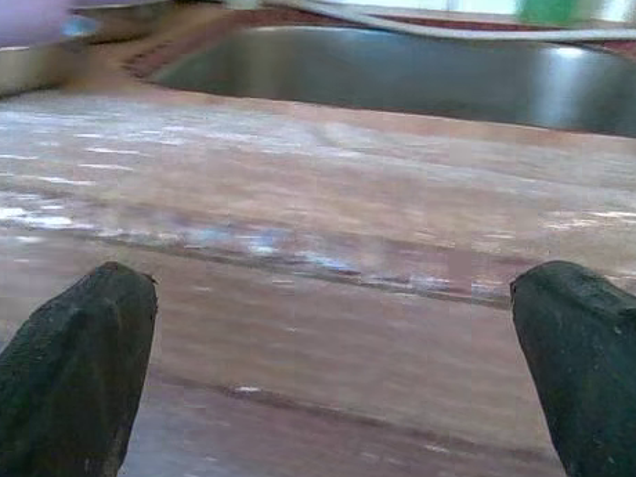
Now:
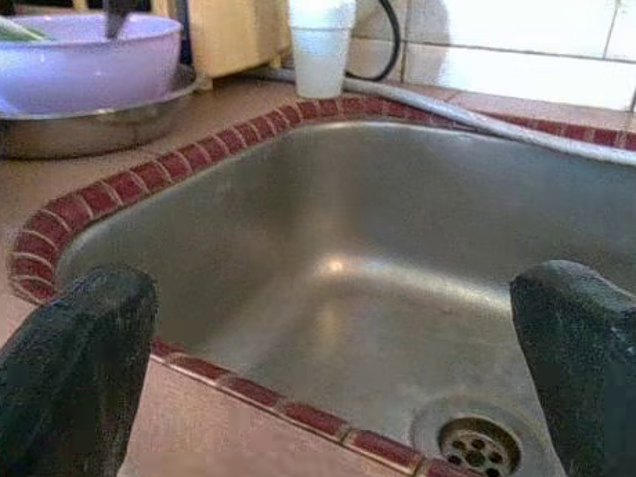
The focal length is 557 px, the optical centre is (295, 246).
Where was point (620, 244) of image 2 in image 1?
[453, 93]
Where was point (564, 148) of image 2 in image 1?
[416, 31]
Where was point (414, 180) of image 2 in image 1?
[318, 66]
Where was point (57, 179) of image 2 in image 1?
[103, 54]
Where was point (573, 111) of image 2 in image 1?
[414, 11]
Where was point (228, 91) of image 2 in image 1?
[172, 8]
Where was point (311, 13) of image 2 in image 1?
out of view
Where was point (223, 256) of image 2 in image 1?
hidden
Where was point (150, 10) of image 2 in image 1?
out of view
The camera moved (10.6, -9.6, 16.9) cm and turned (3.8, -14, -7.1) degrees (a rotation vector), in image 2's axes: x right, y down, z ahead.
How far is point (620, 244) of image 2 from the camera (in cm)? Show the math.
Match in image 1: (453, 93)
Lens distortion: small
Without the rotation = (453, 93) rotated by (-3.8, 14, 7.1) degrees = (628, 149)
Disparity in y = 149 - 244 = -95 px
Pixels from centre = 149 - 246 = -97 px
Depth = (focal length × move down - pixels from centre × move ahead) / disparity = (557 × (-9.6) - (-97) × 16.9) / (-95) = (-5347.2 - (-1639.3)) / (-95) = -3707.9 / (-95) = 39.0 cm
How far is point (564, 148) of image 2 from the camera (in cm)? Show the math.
Match in image 1: (416, 31)
Lens distortion: small
Without the rotation = (416, 31) rotated by (-3.8, 14, 7.1) degrees = (591, 81)
Disparity in y = 81 - 148 = -67 px
Pixels from centre = 81 - 246 = -165 px
Depth = (focal length × move down - pixels from centre × move ahead) / disparity = (557 × (-9.6) - (-165) × 16.9) / (-67) = (-5347.2 - (-2788.5)) / (-67) = -2558.7 / (-67) = 38.2 cm
